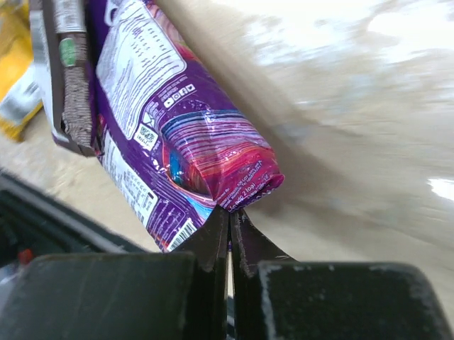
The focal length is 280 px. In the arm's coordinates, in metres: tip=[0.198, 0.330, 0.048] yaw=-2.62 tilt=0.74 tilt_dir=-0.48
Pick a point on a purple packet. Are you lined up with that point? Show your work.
Purple packet: pixel (185, 135)
Where the gripper would land if lowered vertically: (255, 188)
Gap right in the picture ≈ -0.014 m
Gap up in the picture ≈ 0.039 m
Picture right, in the arm's axes = (cos(yaw), sin(yaw)) = (cos(-2.62), sin(-2.62)) = (-0.867, -0.498)
Picture up, in the arm's axes = (-sin(yaw), cos(yaw)) = (0.498, -0.867)
Move = gap right · picture right + gap up · picture up = -0.014 · (-0.867, -0.498) + 0.039 · (0.498, -0.867) = (0.032, -0.027) m
Goal = tip + move = (0.198, 0.330) + (0.032, -0.027) = (0.230, 0.303) m
Length of the move = √(0.032² + (-0.027)²) = 0.042 m
Lined up (within 0.02 m)? 0.042 ≥ 0.02, so no
